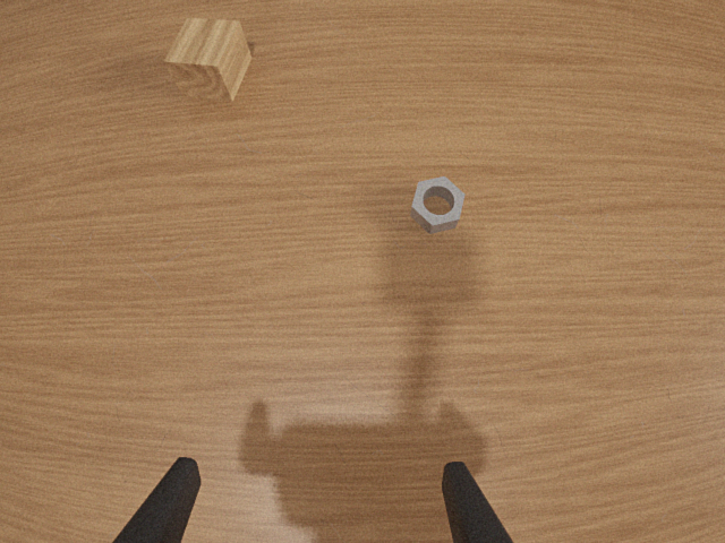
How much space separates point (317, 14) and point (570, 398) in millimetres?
292

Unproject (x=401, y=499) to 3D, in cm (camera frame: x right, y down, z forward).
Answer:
(2.0, 11.4, 22.7)

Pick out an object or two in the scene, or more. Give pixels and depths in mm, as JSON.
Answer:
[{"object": "nut", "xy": [443, 192], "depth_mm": 262}, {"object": "block", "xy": [209, 58], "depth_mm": 256}]

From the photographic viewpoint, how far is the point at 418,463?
23.1 centimetres

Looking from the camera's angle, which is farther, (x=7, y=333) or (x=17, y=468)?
(x=7, y=333)

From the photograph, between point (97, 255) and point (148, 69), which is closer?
point (97, 255)

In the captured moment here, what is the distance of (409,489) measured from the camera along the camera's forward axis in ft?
0.748

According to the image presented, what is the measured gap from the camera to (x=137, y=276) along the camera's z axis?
0.261 m

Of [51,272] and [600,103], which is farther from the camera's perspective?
[600,103]

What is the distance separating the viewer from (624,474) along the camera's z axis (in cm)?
22.5

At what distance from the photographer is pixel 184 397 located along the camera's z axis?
0.242m

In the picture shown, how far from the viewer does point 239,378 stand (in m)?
0.245

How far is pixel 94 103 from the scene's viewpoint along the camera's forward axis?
0.969 feet

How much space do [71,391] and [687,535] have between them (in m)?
0.367

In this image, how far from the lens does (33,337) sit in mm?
252

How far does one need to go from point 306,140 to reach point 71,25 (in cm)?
24.5

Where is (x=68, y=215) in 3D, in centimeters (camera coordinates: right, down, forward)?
(-18.7, -3.6, 27.3)

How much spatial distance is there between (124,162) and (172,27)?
115 millimetres
